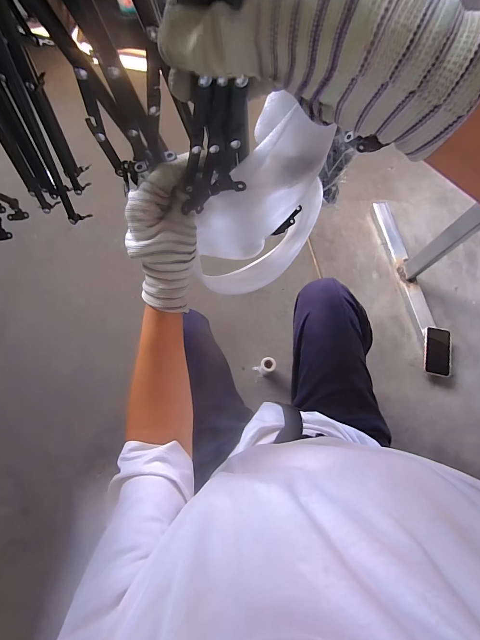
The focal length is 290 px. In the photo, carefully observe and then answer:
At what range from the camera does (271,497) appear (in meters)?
0.230

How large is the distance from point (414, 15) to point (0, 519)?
45.72 inches

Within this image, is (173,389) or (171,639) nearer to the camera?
(171,639)

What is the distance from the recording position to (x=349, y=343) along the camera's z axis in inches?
20.28

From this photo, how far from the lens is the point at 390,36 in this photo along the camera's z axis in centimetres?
10.0

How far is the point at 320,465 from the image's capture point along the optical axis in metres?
0.278

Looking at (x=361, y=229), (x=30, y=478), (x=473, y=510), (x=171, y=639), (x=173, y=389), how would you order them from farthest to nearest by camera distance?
1. (x=361, y=229)
2. (x=30, y=478)
3. (x=173, y=389)
4. (x=473, y=510)
5. (x=171, y=639)

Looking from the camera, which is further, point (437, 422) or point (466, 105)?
point (437, 422)

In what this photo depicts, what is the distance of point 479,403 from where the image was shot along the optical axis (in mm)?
851

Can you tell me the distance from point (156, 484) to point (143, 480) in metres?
0.014

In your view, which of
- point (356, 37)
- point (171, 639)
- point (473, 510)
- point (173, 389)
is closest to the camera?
point (356, 37)

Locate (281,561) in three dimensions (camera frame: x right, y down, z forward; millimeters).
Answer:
(26, 149, 179)

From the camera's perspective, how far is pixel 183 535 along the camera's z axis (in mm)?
200

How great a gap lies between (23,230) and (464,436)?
151.2cm

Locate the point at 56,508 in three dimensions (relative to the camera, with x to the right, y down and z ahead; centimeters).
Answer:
(-52.9, 54.3, 82.3)

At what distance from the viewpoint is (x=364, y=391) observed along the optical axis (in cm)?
49.9

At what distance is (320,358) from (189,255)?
1.164ft

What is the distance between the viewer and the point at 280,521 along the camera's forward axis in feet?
0.678

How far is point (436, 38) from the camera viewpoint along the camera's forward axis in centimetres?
9.9

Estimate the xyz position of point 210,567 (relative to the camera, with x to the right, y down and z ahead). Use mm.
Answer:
(-18, 151, 176)

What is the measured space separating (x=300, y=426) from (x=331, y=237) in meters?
0.804

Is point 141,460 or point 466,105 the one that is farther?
point 141,460

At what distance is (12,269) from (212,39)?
109.2cm
